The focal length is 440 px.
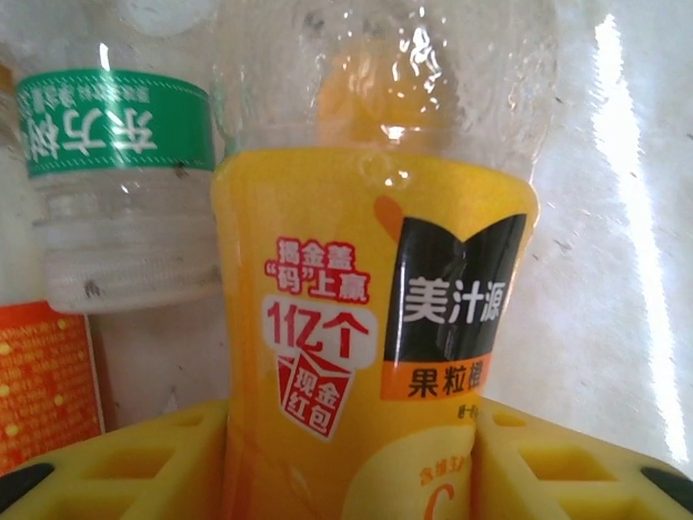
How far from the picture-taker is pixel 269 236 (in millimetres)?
61

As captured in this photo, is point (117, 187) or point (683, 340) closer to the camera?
point (117, 187)

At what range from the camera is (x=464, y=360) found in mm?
65

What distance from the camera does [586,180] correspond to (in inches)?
4.28

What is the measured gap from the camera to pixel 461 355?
0.209 ft

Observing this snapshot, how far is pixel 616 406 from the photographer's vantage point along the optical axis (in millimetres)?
111

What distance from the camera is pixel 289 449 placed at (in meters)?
0.07

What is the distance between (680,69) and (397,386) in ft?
0.34

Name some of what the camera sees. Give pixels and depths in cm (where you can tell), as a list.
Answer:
- orange-labelled juice bottle [371,326]: 6.0 cm
- green-labelled clear bottle [116,181]

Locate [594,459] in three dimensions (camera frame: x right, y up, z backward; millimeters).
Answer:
(38, -31, -67)

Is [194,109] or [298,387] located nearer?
[298,387]

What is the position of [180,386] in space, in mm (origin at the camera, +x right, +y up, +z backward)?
(-51, -39, -134)

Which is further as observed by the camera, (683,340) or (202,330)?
(202,330)

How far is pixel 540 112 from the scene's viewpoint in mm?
109

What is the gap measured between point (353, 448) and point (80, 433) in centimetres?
8.5

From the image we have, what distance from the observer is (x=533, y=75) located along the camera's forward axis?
108 millimetres

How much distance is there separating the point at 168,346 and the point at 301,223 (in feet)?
0.31

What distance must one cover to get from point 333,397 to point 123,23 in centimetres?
12.8
